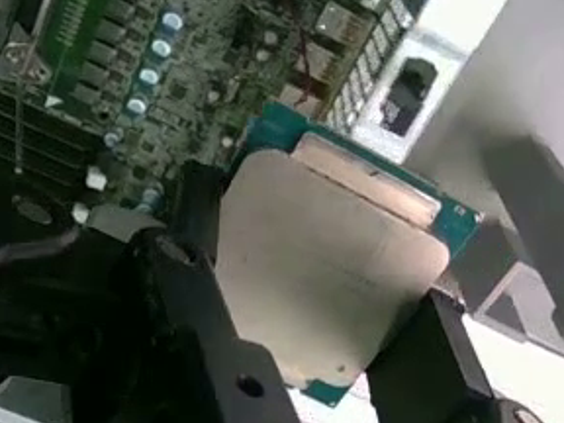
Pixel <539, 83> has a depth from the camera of 37 cm.
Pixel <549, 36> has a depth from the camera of 36 cm.
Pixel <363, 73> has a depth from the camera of 29 cm.
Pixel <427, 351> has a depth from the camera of 14 cm.
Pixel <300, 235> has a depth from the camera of 14 cm.
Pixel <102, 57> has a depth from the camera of 35 cm.
